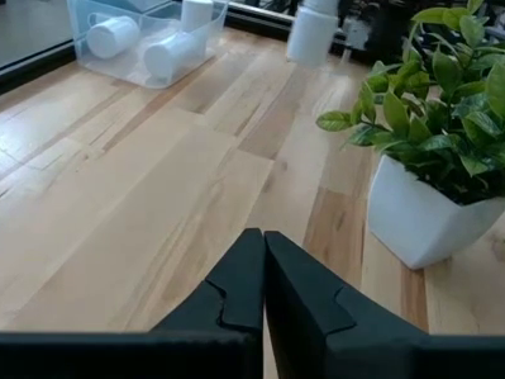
For the bottle at pixel 309,38, the stationary target, which direction must the plant at pixel 458,134 be moved horizontally in the image?
Answer:
left
If the robot picked up the plant at pixel 458,134 and carried it over to the bottle at pixel 309,38, would it move up or down in the image?
Answer:
up
To end up at the plant at pixel 458,134, does the bottle at pixel 309,38 have to move farther from the camera or closer to it?
Answer:
closer
